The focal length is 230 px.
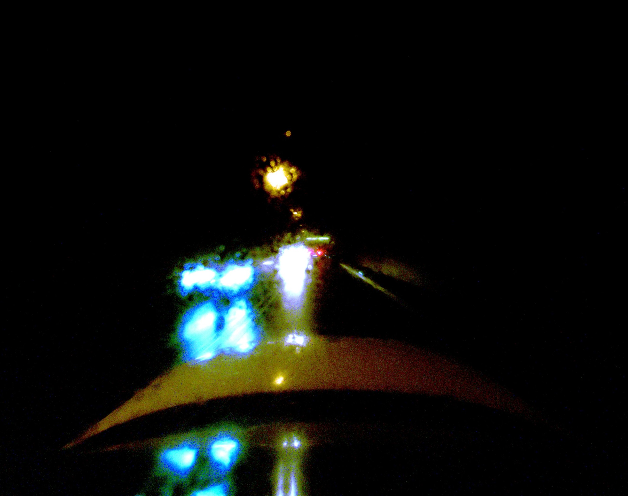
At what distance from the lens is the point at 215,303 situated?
9.32 metres

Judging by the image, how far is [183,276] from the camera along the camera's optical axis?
11.5m

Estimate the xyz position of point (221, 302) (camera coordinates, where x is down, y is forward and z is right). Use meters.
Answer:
(2.24, 9.49, -3.91)

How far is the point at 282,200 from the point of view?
57.1ft

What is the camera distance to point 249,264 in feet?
32.9

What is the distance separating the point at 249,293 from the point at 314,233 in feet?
222

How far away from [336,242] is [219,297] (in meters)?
68.4

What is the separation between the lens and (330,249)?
77141 mm

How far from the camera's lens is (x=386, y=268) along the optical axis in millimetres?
12218

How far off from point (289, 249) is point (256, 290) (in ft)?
83.8

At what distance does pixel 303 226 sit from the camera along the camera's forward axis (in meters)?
76.7

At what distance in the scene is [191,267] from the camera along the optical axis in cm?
1234

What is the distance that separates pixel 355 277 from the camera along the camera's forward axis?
12.3 meters

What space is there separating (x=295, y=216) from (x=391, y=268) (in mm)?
15068

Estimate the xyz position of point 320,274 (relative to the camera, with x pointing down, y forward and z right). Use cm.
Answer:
(901, 7701, 55)

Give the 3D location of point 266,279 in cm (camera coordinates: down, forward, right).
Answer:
(142, 1017, -225)
